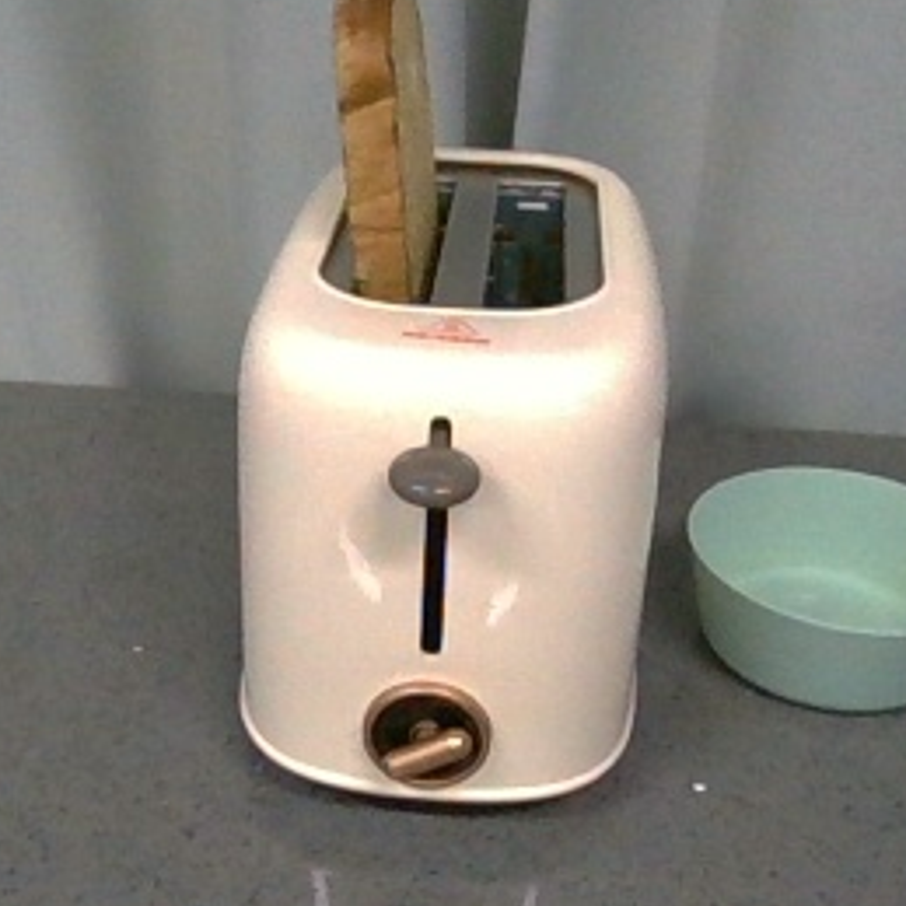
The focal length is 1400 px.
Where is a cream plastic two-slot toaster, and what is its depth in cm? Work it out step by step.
Pixel: (442, 453)
Opposite edges: (243, 477), (655, 477)
Size in the image = 655 - 243 = 412 px
Real size ≈ 11.9 cm
Distance = focal length × real size / size in the image = 1400 × 11.9 / 412 = 40.4 cm
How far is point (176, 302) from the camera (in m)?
0.73
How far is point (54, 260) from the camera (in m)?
0.70
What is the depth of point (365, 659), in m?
0.42
